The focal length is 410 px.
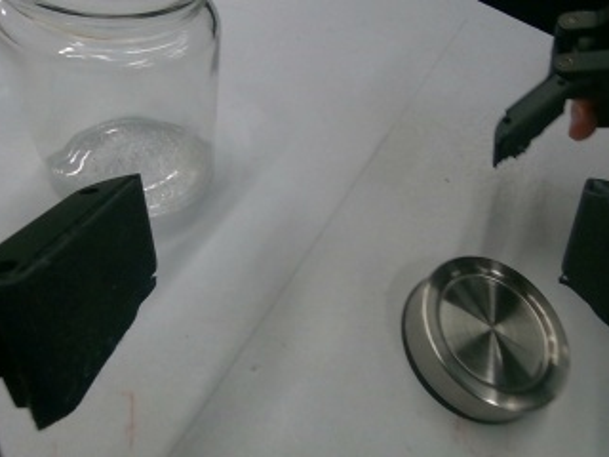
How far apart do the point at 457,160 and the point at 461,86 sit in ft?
0.309

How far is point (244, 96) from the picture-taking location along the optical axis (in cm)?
26.3

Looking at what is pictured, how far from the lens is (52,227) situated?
2.71 inches

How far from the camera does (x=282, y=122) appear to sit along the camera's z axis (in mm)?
255

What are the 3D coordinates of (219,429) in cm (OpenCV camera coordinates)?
(-3.0, 7.2, 15.0)

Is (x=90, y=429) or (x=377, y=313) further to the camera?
(x=377, y=313)

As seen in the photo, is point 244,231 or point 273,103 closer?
point 244,231

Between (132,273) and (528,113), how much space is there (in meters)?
0.167

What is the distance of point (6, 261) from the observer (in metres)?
0.061

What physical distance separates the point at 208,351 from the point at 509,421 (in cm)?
13.1

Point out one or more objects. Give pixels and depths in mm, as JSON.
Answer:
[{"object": "lid", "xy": [486, 336], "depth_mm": 174}]

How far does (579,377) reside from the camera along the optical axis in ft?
0.626

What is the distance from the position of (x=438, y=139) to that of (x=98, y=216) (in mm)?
249

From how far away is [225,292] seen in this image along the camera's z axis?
18.2cm

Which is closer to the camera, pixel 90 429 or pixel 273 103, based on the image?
pixel 90 429

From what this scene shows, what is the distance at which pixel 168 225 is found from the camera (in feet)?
0.645

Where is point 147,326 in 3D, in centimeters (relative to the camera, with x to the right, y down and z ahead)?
(-6.2, 3.9, 16.7)

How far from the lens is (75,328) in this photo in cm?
6.7
